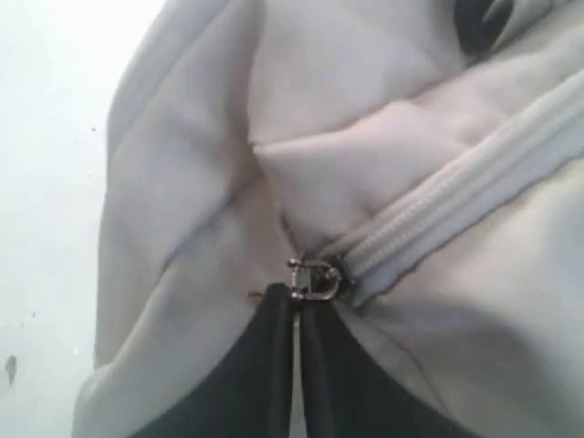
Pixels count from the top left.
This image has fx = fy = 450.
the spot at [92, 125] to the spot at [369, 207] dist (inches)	11.2
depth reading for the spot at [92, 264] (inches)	11.3
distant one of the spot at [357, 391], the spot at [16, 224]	spot at [16, 224]
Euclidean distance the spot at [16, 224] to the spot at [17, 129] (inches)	3.2
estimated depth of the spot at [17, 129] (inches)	13.6
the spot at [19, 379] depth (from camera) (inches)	10.3
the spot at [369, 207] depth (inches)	4.4
